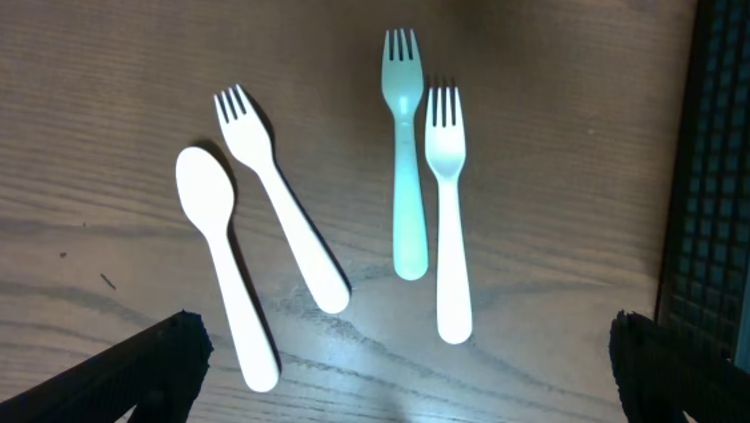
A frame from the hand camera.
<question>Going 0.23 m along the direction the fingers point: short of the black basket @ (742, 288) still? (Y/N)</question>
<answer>N.</answer>
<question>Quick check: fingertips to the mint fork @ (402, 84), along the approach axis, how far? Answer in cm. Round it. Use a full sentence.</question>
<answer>The mint fork @ (402, 84) lies ahead of the gripper tips, along the gripper axis, by 20 cm.</answer>
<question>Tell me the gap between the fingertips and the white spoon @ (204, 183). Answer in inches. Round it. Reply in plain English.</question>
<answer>Straight-line range from the fingertips to the white spoon @ (204, 183): 9 in.</answer>
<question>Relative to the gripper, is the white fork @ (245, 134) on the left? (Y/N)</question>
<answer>Y.</answer>
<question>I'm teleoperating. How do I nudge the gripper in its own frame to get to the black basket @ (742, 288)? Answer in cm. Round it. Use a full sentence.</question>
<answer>The hand-frame displacement from the fingertips to the black basket @ (742, 288) is 16 cm right, 6 cm down and 9 cm forward.</answer>
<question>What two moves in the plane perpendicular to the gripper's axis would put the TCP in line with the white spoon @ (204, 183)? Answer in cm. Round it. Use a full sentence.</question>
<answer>To line the gripper up with the white spoon @ (204, 183) in its own frame, it should move 13 cm left and 5 cm down.</answer>
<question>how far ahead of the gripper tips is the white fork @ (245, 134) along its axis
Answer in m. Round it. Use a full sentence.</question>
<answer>The forward distance from the fingertips along the tool axis to the white fork @ (245, 134) is 0.19 m.</answer>
